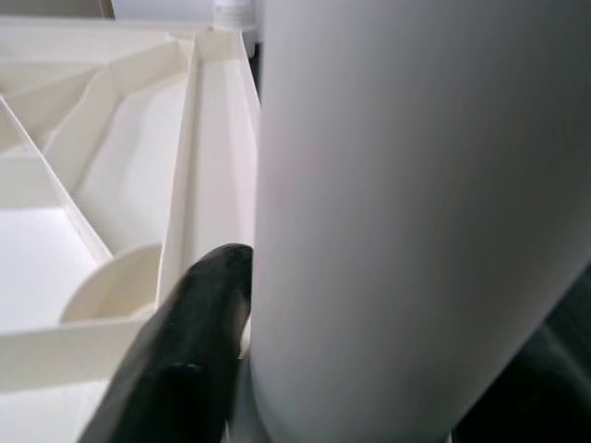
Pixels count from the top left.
Q1. distance from camera to point [221, 253], in centimeters?
A1. 7.9

Q2. Do you think point [127, 161] or point [369, 246] is closer to the camera?
A2. point [369, 246]

Q3. Out of point [104, 403] and point [171, 44], which is closer in?
A3. point [104, 403]

Q4. Estimate the camera's range to point [241, 66]. In centimeters, please.
A4. 33.1

Q5. Report the point-to-point distance between point [369, 246] and point [241, 66]. In centimeters, please.
A5. 32.0

Q6. For this image, determine the depth of point [378, 251]. In centimeters, please.
A6. 4.8

